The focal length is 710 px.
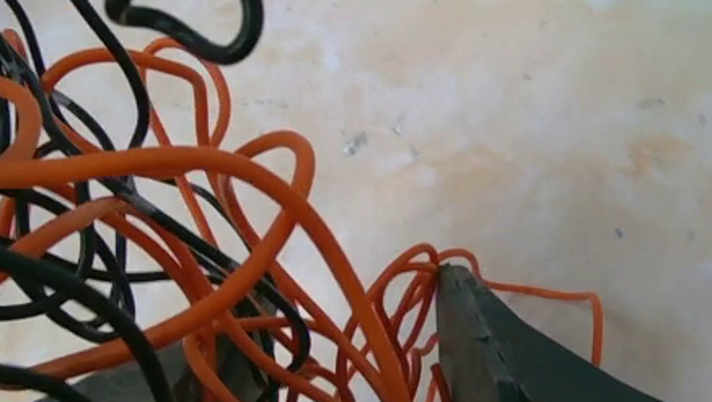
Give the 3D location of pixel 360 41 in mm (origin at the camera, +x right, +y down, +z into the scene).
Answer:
(2, -52, 230)

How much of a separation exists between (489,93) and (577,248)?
5.3 cm

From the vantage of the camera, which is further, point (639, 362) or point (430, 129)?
point (430, 129)

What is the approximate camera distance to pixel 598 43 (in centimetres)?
19.4

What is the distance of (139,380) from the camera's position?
87 mm

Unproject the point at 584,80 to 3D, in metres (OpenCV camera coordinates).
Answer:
(0.063, -0.033, 0.192)

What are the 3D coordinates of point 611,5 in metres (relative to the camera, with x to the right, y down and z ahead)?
(0.073, -0.056, 0.196)

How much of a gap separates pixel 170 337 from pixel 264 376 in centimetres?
3.5

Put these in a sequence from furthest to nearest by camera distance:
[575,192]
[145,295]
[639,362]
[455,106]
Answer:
[145,295] > [455,106] > [575,192] > [639,362]

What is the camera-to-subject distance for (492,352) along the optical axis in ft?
0.311

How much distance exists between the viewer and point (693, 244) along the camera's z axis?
6.52 inches

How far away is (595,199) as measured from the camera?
0.589 ft

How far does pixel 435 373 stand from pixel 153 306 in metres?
0.104

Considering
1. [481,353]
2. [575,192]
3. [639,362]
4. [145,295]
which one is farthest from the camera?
[145,295]

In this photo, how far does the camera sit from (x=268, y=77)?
0.242 metres

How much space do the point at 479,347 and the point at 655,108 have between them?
0.113 metres

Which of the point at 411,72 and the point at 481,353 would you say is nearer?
the point at 481,353

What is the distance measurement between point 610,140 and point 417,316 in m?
0.069

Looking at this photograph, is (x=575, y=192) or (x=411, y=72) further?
(x=411, y=72)

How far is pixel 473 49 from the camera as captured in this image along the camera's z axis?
21.1cm

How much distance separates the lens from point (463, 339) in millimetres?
106

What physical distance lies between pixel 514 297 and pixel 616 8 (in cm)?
8.7

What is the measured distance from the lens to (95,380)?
0.288 ft
